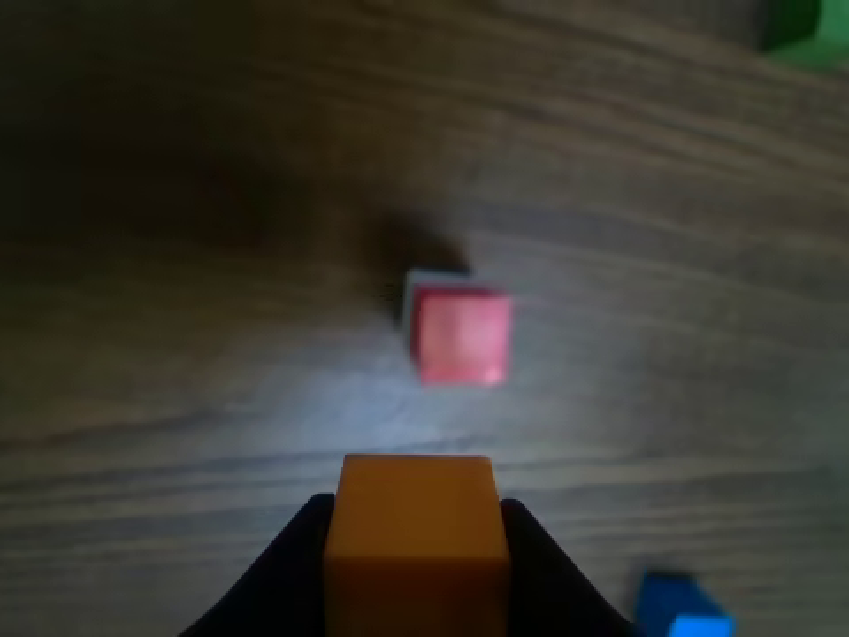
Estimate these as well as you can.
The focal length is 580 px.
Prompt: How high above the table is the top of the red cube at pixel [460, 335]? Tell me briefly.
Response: It reaches 5.8 centimetres.

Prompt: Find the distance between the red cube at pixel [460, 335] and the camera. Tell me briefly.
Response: The depth is 15.9 centimetres.

